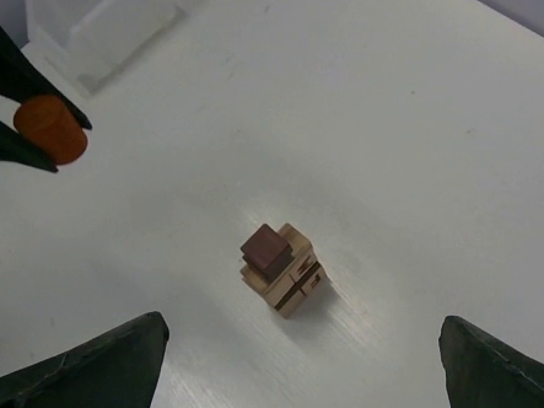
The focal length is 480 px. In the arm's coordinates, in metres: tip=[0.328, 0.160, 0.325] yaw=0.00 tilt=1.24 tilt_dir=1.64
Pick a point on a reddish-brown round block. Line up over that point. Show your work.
Reddish-brown round block: at (44, 121)
Spot straight below the gripper: (378, 407)
Error right in the image ~ -0.158 m
Error up in the image ~ 0.132 m
Image right, in the arm's axes = (cos(yaw), sin(yaw)) = (cos(0.00), sin(0.00)) = (1.000, 0.000)
Image up, in the arm's axes = (-sin(yaw), cos(yaw)) = (0.000, 1.000)
Move = error right * image right + error up * image up = -0.158 * (1.000, 0.000) + 0.132 * (0.000, 1.000) = (-0.158, 0.132) m
Goal = tip + move = (0.328, 0.160) + (-0.158, 0.132) = (0.170, 0.292) m
Length of the move = sqrt((-0.158)**2 + 0.132**2) = 0.206 m
Lined up before the move (within 0.02 m)? 0.206 >= 0.02, so no
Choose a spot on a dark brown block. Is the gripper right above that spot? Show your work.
Dark brown block: at (265, 252)
Spot straight below the gripper: (378, 407)
Error right in the image ~ -0.074 m
Error up in the image ~ 0.108 m
Image right, in the arm's axes = (cos(yaw), sin(yaw)) = (cos(0.00), sin(0.00)) = (1.000, 0.000)
Image up, in the arm's axes = (-sin(yaw), cos(yaw)) = (0.000, 1.000)
Move = error right * image right + error up * image up = -0.074 * (1.000, 0.000) + 0.108 * (0.000, 1.000) = (-0.074, 0.108) m
Goal = tip + move = (0.328, 0.160) + (-0.074, 0.108) = (0.254, 0.268) m
Length of the move = sqrt((-0.074)**2 + 0.108**2) = 0.131 m
Lined up (within 0.02 m)? 0.131 >= 0.02, so no
